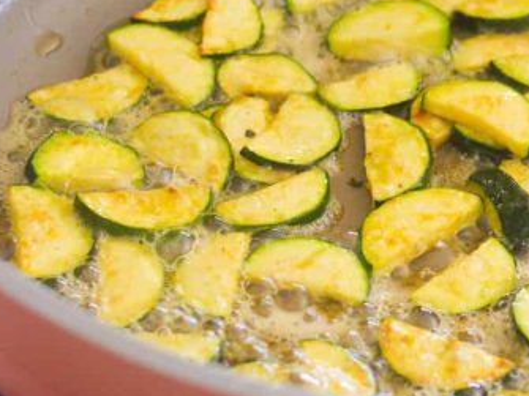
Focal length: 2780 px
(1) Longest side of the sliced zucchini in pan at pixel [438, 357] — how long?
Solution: 3.5 cm
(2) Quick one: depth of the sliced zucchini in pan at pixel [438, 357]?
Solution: 75.2 cm
